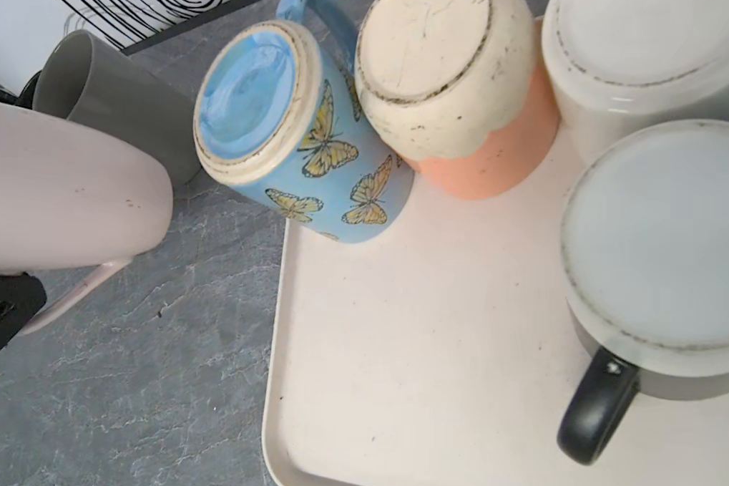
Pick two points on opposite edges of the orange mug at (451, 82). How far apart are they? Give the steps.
True size ≈ 7.9 cm
Edges: (372, 123), (538, 38)
Size in pixels = √((538 − 372)² + (123 − 38)²) = 186 px
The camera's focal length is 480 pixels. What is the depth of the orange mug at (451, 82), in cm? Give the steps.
Distance from the camera = focal length × true size ÷ size in pixels = 480 × 7.9 ÷ 186 = 20.4 cm
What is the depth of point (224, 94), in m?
0.24
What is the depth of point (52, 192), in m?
0.24
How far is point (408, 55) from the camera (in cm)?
22.0
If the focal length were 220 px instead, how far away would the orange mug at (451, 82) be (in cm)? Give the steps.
Distance from the camera = focal length × true size ÷ size in pixels = 220 × 7.9 ÷ 186 = 9.3 cm
